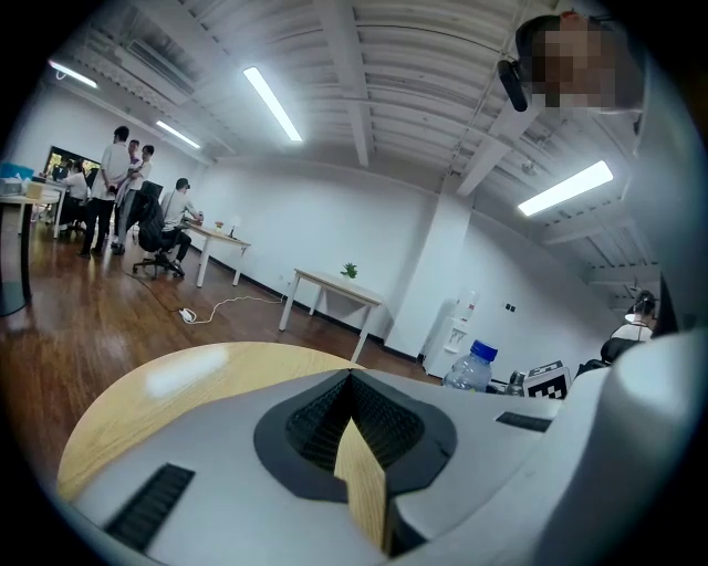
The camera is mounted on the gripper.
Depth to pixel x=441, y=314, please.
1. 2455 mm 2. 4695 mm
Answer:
1
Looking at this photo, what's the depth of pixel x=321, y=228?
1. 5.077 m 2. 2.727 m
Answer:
2
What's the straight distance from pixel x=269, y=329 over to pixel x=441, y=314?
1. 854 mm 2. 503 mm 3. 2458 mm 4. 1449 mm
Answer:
3
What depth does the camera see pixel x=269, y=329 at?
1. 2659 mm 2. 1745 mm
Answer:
2
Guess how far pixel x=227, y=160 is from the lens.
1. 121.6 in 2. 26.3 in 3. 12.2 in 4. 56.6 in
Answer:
1
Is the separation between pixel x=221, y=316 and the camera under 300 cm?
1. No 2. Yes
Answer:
2
